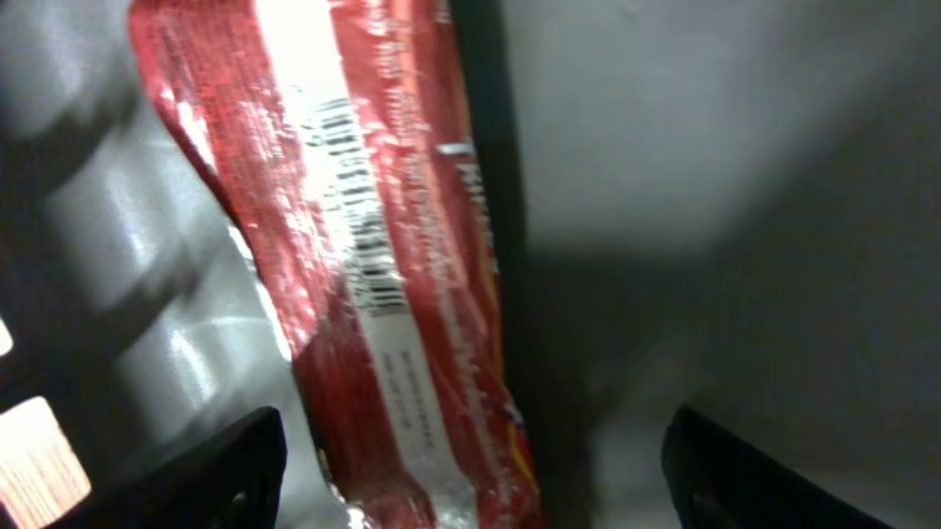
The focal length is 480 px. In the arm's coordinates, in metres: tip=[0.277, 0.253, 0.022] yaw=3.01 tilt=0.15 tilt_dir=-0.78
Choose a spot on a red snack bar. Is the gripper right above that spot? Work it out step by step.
Red snack bar: at (305, 88)
Spot straight below the gripper: (468, 434)
Offset right in the picture ≈ -0.024 m
Offset up in the picture ≈ 0.064 m
Picture right, in the arm's axes = (cos(yaw), sin(yaw)) = (cos(3.01), sin(3.01)) = (-0.991, 0.131)
Picture up, in the arm's axes = (-sin(yaw), cos(yaw)) = (-0.131, -0.991)
Move = offset right · picture right + offset up · picture up = -0.024 · (-0.991, 0.131) + 0.064 · (-0.131, -0.991) = (0.015, -0.067) m
New position = tip + move = (0.277, 0.253) + (0.015, -0.067) = (0.292, 0.186) m
Length of the move = √(0.015² + (-0.067)²) = 0.069 m
Lined up (within 0.02 m)? 0.069 ≥ 0.02, so no
